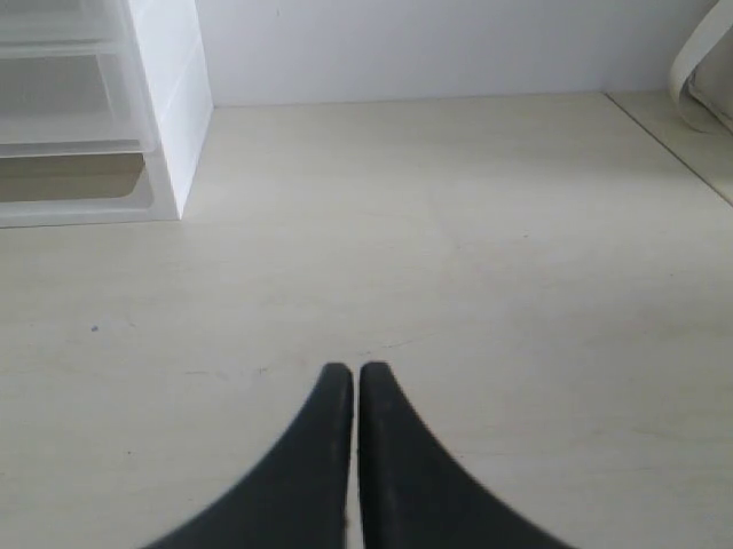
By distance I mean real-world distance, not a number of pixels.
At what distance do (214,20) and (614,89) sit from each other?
430mm

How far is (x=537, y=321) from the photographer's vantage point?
0.31m

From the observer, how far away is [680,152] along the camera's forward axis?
0.50 m

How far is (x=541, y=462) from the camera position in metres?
0.24

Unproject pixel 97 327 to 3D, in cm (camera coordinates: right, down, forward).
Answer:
(-14.8, 4.1, 31.5)

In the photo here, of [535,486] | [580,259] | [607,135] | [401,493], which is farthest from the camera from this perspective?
[607,135]

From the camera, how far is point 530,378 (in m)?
0.28

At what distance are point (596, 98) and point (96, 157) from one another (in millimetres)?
495

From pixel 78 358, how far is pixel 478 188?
0.30 meters

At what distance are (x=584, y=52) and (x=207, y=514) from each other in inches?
25.06

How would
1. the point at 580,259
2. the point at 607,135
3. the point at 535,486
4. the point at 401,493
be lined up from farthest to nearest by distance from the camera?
the point at 607,135 > the point at 580,259 > the point at 535,486 > the point at 401,493

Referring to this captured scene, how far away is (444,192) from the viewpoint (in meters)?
0.44

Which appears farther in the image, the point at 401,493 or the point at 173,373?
the point at 173,373

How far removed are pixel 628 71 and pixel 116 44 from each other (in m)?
0.51

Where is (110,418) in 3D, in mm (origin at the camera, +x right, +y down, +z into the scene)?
(-118, 77, 264)

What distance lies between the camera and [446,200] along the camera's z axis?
16.84 inches

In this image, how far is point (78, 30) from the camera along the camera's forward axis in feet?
1.15

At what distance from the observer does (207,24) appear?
1.809 ft

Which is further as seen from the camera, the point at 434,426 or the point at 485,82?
the point at 485,82

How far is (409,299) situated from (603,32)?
0.42m

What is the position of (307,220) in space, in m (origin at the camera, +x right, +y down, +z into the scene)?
(-0.041, -0.024, 0.406)

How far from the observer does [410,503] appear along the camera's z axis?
6.8 cm

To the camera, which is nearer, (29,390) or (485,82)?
(29,390)
